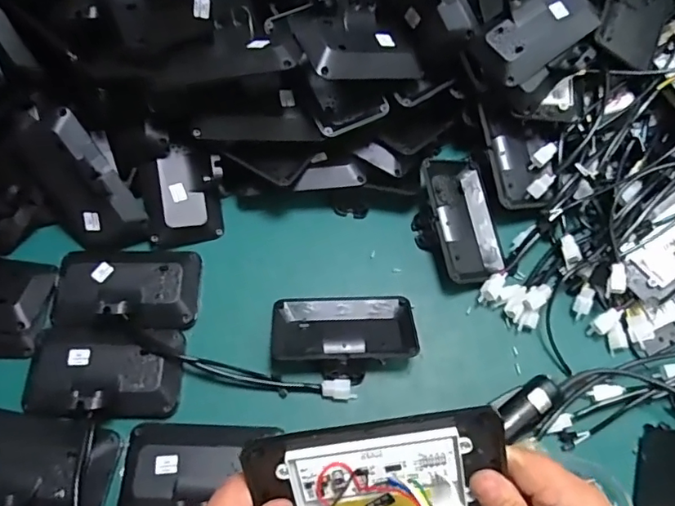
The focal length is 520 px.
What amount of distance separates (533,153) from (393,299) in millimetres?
265

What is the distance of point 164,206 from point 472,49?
41.6cm

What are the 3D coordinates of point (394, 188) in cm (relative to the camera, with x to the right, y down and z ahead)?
(7.0, -8.0, 64.2)

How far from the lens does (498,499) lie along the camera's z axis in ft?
1.039

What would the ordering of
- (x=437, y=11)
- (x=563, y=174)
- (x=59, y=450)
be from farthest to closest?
(x=563, y=174)
(x=437, y=11)
(x=59, y=450)

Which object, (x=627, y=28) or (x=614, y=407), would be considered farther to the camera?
(x=627, y=28)

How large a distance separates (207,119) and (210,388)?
0.297m

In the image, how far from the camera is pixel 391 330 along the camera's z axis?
0.582m

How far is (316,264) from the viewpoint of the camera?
2.102 ft

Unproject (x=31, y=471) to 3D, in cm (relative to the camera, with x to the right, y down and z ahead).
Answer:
(-29.7, 21.2, 50.4)

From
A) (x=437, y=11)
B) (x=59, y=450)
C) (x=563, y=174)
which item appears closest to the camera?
(x=59, y=450)

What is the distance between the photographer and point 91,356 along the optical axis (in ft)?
1.794

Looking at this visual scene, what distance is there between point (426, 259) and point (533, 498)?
1.153 ft

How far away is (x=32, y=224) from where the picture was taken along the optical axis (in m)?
0.622

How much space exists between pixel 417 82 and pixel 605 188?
0.907 ft

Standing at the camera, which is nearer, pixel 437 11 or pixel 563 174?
pixel 437 11

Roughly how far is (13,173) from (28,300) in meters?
0.149

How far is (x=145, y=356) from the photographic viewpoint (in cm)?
55.0

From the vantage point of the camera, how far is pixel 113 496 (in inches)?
20.21

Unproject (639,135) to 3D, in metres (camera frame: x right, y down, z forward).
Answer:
(0.383, -0.150, 0.659)

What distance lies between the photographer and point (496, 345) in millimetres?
597

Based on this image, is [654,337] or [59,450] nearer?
[59,450]

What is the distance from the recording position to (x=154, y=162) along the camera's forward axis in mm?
623
